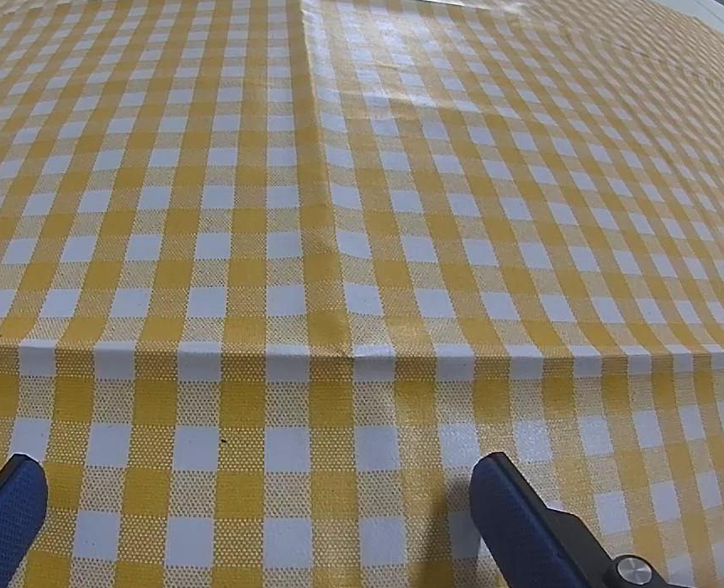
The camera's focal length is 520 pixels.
How far from point column 414, row 294 is point column 105, row 465 in mm? No need to be exact. Format: JSON
=> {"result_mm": 98}
Which object, point column 105, row 465 or point column 404, row 341, has more distance to the camera? Format: JSON
=> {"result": "point column 404, row 341"}
Of point column 279, row 584 and point column 414, row 294, is the latter farther from the camera? Format: JSON
=> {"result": true}
How far are point column 279, row 584 and point column 481, row 226 from each other in mm? No need to be exact. Format: JSON
=> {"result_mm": 132}
Figure out whether point column 481, row 226 or point column 548, row 378 is nearer the camera. Format: JSON
=> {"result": "point column 548, row 378"}
How far into the scene is point column 214, row 250, counting from the camera in mm? No need to be exact. Format: JSON
=> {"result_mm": 154}
How far off is point column 214, row 250 from point column 404, row 341 in mm? No need to be exact. Format: JSON
=> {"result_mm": 63}
